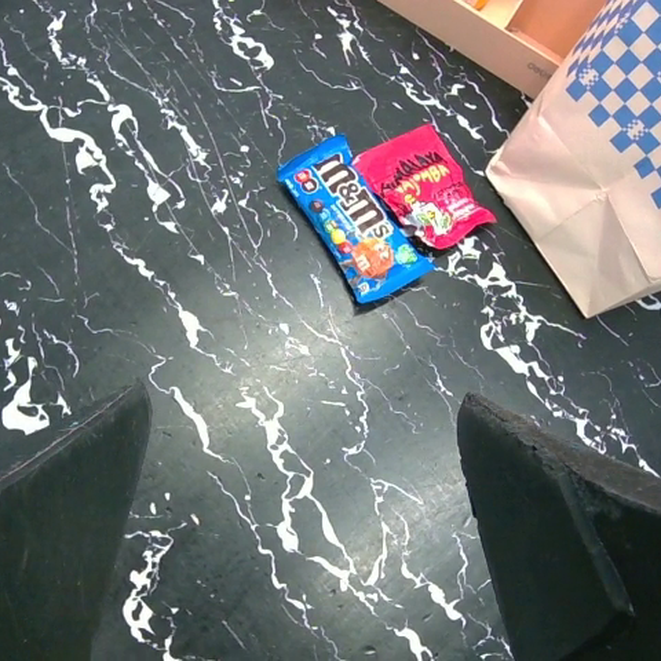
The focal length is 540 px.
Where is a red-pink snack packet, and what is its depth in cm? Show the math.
Position in the image: (413, 171)
Edge pixels: (390, 141), (457, 241)
Apparent span = sqrt((457 - 390)**2 + (241 - 141)**2) = 120 px
True span ~ 10.2 cm
Depth = focal length * true span / apparent span = 540 * 10.2 / 120 = 45.9 cm
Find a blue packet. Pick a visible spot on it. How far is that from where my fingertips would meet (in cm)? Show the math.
Where the fingertips would meet: pixel (299, 402), depth ~ 14.9 cm
Blue packet: pixel (379, 262), depth ~ 40.8 cm
Forward = object depth - fingertip depth = 40.8 - 14.9 = 25.9 cm
Right of the fingertips ~ 5.7 cm
Down from the fingertips ~ -7.3 cm
Straight-line distance = sqrt(forward**2 + right**2 + down**2) = sqrt(25.9**2 + 5.7**2 + (-7.3)**2) = 27.5 cm
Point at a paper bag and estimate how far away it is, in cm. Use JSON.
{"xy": [627, 168], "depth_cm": 36.2}
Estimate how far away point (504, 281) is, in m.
0.44
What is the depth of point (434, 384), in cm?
40.9
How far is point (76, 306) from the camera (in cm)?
38.4
